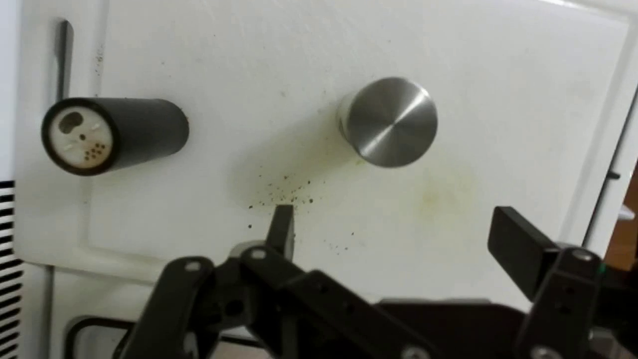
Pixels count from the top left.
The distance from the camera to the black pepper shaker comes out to 17.4 cm.
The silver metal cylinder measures 4.4 cm across.
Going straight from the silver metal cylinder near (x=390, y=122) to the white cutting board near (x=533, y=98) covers 16.4 cm.
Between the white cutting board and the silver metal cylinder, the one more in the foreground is the silver metal cylinder.
